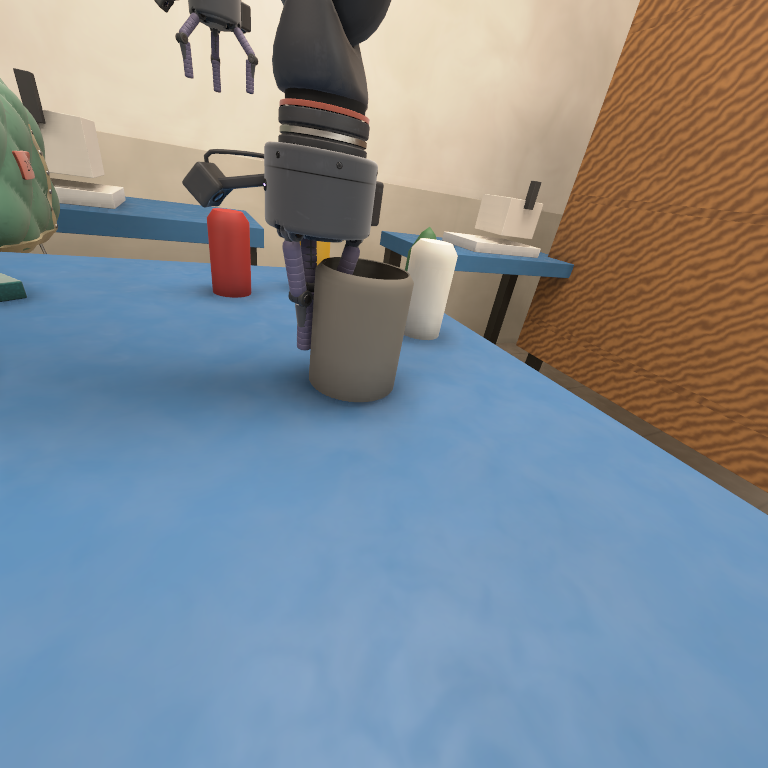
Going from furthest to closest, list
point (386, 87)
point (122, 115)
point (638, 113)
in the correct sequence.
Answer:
point (386, 87) → point (122, 115) → point (638, 113)

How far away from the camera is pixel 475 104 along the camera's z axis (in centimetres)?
192.4

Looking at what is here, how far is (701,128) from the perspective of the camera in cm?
114.4

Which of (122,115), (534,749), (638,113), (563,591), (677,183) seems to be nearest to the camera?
(534,749)

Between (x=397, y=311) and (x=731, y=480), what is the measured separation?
7.058 feet

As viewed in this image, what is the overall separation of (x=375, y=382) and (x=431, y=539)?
146mm

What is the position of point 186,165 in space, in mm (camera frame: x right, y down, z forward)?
(-811, -897, 1455)

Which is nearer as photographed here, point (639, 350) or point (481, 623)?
point (481, 623)

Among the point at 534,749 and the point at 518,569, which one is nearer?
the point at 534,749

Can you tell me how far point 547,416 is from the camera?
35.1 cm

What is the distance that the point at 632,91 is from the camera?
4.296ft

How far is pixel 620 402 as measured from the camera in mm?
1448

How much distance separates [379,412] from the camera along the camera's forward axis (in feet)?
1.024

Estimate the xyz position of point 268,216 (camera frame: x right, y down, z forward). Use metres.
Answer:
(-0.085, -0.123, 0.261)

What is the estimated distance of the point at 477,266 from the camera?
1352 millimetres

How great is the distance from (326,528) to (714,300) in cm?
150.4

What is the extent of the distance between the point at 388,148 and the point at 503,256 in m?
0.943

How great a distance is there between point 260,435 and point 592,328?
162.7 centimetres

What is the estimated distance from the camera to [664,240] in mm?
1262

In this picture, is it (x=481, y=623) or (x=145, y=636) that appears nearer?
(x=145, y=636)

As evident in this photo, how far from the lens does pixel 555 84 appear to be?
205.7 cm

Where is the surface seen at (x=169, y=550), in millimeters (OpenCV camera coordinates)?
(-107, 83, 176)

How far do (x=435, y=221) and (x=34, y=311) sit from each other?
1992mm
